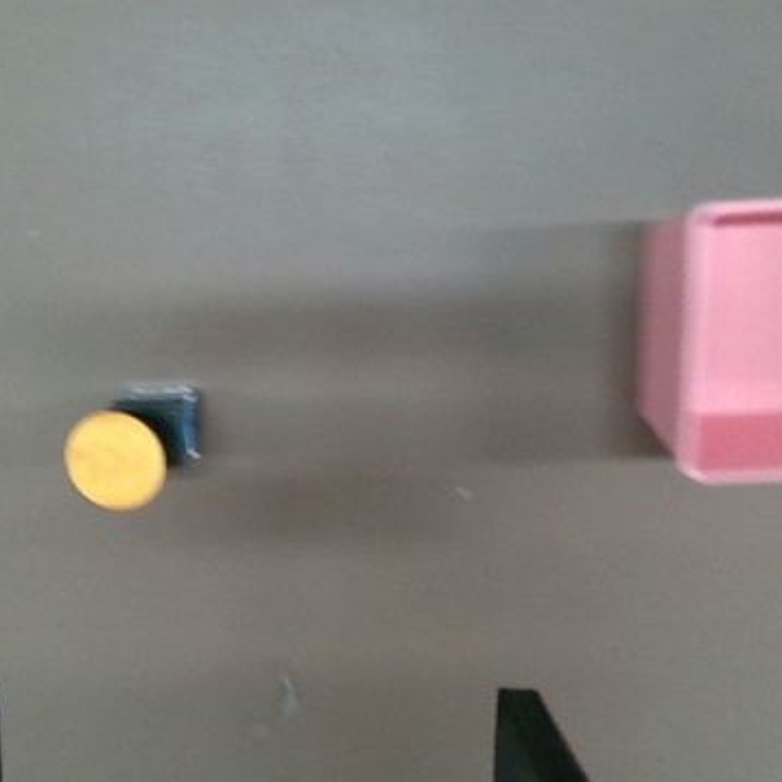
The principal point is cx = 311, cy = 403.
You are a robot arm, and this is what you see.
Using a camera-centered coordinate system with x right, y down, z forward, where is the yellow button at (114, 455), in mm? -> (-76, 20, 329)
